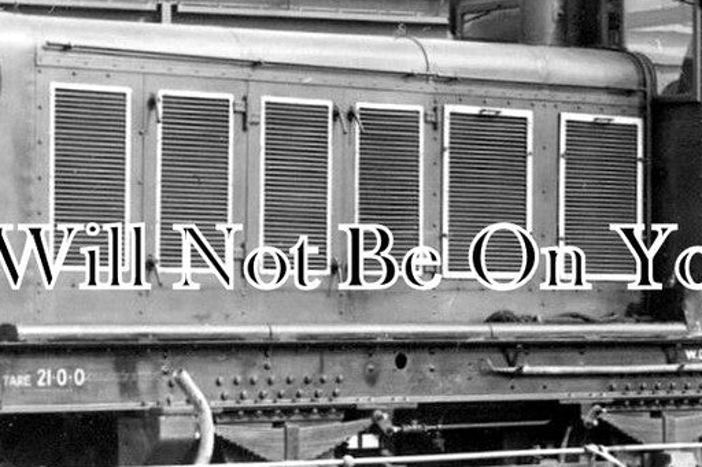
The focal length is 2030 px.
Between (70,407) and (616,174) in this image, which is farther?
(616,174)

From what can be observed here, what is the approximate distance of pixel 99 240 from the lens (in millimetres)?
12507

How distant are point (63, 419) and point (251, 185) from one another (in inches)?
75.6

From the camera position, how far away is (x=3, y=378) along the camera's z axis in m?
11.6

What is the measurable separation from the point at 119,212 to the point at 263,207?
40.5 inches

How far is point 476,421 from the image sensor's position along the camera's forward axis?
546 inches

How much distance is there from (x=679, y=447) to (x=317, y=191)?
2.91 m

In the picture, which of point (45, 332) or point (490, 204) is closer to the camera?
point (45, 332)

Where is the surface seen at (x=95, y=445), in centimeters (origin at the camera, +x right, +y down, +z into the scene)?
(-161, 134, 1276)

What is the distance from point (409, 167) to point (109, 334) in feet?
8.93

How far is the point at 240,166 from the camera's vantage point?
42.9ft

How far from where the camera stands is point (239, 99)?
13.1 meters

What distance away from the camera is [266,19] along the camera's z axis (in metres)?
25.3

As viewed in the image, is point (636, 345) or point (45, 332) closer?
point (45, 332)

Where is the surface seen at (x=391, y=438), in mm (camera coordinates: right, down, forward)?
(270, 1372, 13553)

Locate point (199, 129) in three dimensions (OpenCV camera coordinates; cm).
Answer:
(-96, -66, 1293)

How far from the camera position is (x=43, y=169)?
12289 millimetres

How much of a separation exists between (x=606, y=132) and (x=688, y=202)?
0.76 m

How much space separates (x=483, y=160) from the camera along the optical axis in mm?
14049

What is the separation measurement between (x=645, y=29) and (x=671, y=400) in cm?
273

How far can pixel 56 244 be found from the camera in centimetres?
1233
